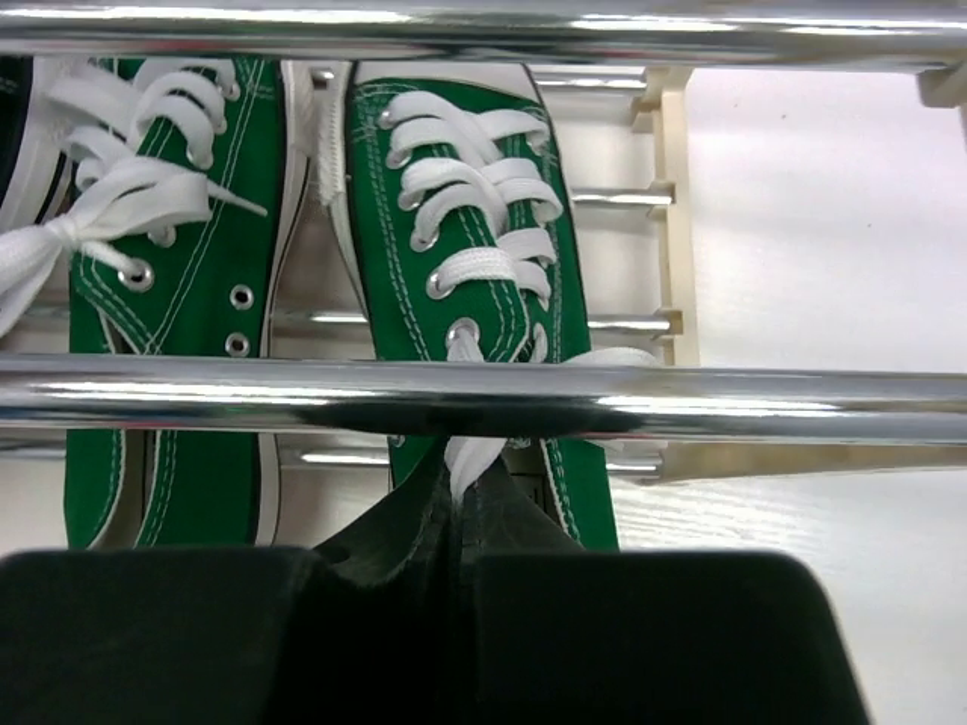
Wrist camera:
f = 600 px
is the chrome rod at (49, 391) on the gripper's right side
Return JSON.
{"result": false}

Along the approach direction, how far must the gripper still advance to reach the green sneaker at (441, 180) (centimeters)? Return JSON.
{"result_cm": 5.5}

